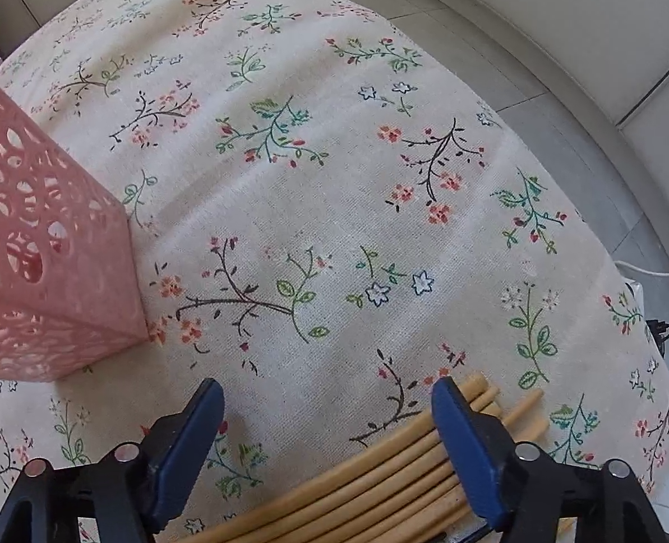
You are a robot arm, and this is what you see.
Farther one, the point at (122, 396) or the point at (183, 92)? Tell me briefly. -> That would be the point at (183, 92).
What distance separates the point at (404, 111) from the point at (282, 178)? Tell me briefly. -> Close to 70 mm.
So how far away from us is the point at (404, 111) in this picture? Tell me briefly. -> Around 157 mm.
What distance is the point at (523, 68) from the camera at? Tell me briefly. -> 531 mm, roughly.
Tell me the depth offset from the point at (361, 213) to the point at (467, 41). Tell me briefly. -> Approximately 403 mm.
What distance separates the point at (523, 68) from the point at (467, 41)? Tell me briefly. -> Approximately 123 mm.
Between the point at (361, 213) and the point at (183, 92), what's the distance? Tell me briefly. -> I get 125 mm.
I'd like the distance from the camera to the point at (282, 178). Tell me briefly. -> I'd estimate 146 mm.
